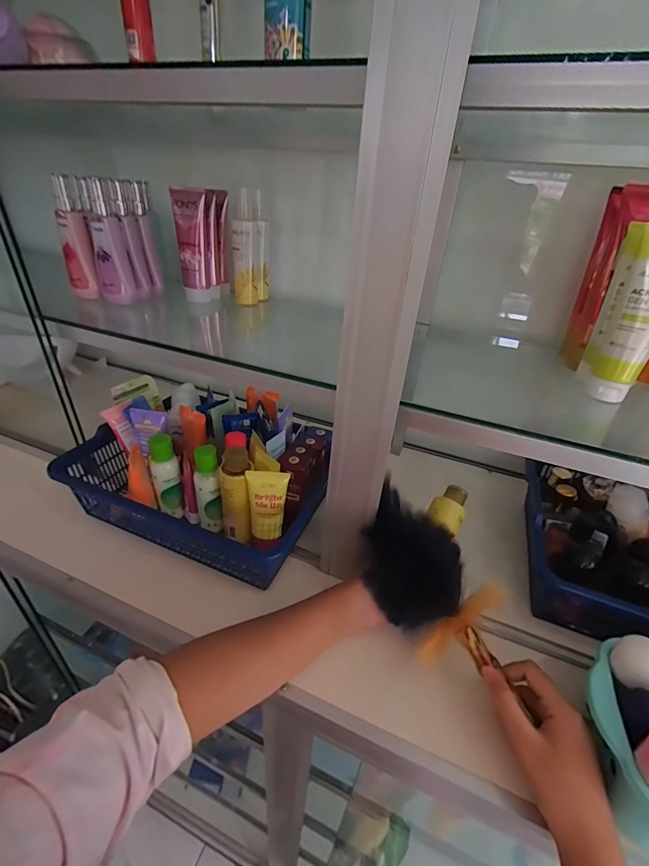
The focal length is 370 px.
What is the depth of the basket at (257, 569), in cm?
54.5
